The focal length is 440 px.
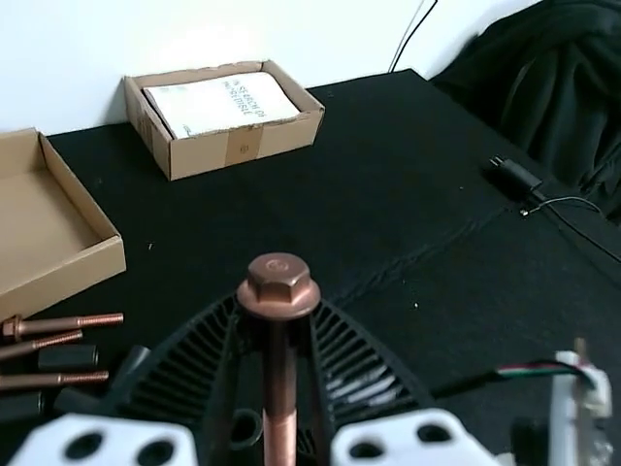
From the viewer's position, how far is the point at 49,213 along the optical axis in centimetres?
35.7

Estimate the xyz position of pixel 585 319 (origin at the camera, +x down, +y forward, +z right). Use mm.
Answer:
(85, 426, 267)

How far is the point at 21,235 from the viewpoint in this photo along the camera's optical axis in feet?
1.108

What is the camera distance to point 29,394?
26.6cm

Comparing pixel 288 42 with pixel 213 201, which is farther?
pixel 288 42

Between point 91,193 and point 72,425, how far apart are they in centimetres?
35.1

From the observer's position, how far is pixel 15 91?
370 mm

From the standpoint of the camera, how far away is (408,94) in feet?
2.101

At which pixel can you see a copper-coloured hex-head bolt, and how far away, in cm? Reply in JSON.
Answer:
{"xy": [279, 283], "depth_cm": 11.2}

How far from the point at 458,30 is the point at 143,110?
55.0 centimetres

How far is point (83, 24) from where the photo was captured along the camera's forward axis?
0.368 metres

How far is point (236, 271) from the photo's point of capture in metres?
0.368

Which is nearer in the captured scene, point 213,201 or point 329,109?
point 213,201

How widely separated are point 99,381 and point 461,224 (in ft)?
1.223

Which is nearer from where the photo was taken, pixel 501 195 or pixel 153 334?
pixel 153 334

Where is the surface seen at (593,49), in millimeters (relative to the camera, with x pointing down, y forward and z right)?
(-261, 626, 406)

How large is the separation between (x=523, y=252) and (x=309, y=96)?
286mm

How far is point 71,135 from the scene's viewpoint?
42.3 cm
